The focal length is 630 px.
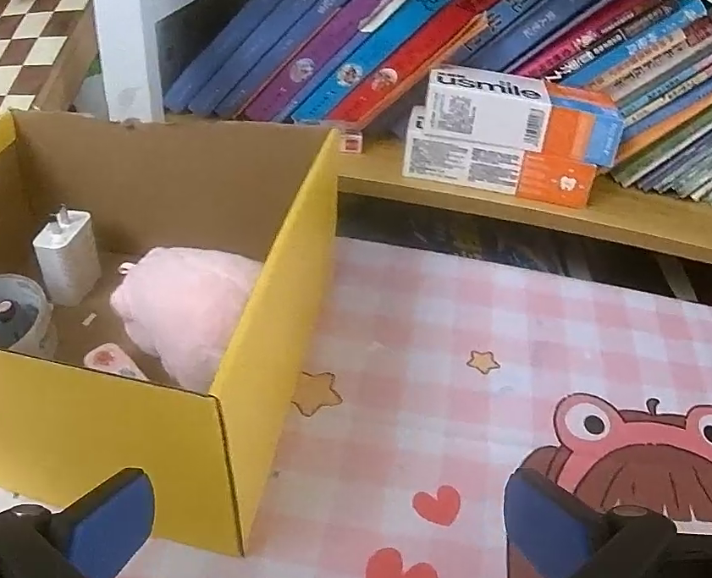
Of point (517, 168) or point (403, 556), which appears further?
point (517, 168)

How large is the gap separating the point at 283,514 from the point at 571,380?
203mm

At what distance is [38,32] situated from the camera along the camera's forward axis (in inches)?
17.83

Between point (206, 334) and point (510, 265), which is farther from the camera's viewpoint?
point (510, 265)

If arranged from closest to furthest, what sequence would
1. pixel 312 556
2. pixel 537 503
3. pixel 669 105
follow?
pixel 537 503
pixel 312 556
pixel 669 105

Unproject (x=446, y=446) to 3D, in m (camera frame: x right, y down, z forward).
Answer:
(0.051, 0.087, 0.341)

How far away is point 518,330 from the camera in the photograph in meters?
0.42

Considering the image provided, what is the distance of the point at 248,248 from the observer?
1.398 ft

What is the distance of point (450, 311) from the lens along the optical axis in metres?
0.43

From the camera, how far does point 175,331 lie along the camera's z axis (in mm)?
313

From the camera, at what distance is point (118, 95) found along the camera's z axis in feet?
1.45

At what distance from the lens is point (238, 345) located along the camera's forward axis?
0.22 meters

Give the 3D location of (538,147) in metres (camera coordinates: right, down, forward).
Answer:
(0.135, -0.106, 0.448)

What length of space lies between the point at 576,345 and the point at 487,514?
15.3cm

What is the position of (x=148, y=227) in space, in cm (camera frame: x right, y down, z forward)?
(-14.7, -4.5, 43.0)

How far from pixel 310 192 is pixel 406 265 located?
0.16 metres

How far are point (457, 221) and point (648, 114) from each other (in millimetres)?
190

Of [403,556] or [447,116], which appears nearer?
[403,556]

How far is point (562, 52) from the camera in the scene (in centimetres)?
45.0

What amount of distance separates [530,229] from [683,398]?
8.67 inches

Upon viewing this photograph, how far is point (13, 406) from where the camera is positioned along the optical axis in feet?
0.77

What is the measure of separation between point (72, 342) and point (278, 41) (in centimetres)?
29.2

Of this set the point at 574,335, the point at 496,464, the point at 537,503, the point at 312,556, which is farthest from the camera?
the point at 574,335
